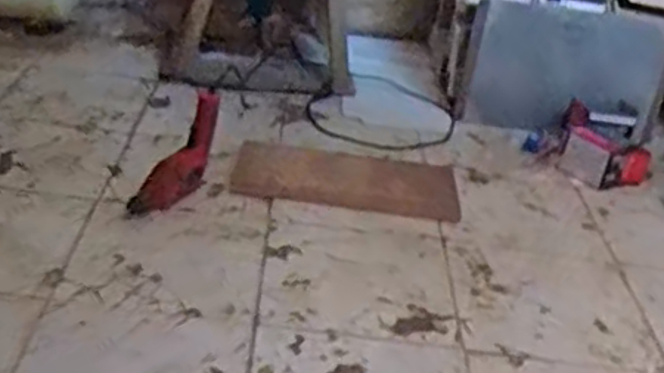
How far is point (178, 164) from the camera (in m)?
1.460
